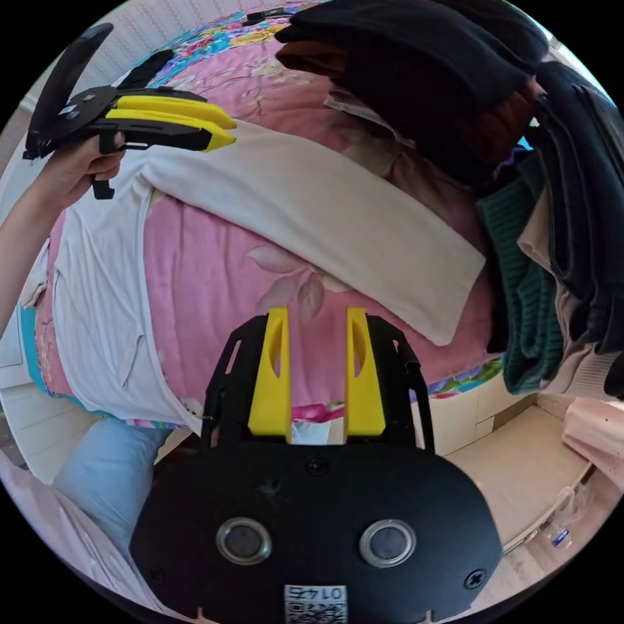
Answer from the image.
Prompt: Find the distance between the point at <425, 171> and the camera.
a: 7.5 inches
b: 3.6 inches
Response: a

Prompt: Find the distance between the point at <298, 237> and the camera.
a: 7.9 inches
b: 5.3 inches
Response: a

Prompt: Find the distance between the point at <462, 381> and the camera.
a: 38.8 inches
b: 23.2 inches
c: 8.3 inches
d: 13.8 inches
Response: c

Prompt: Find the distance between the point at <303, 272> and the camera.
a: 8.2 inches
b: 12.9 inches
Response: a

Prompt: Find the distance between the point at <208, 317> and the camera.
a: 5.3 inches
b: 8.4 inches
Response: b

Prompt: Find the distance between the point at <177, 286> and the camera.
a: 4.0 inches
b: 8.5 inches
Response: b

